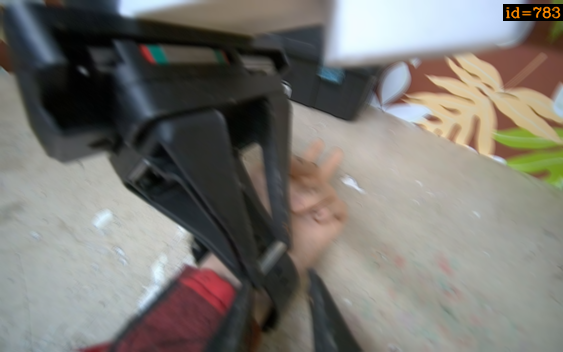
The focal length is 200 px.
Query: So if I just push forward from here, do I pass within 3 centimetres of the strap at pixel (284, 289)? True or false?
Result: true
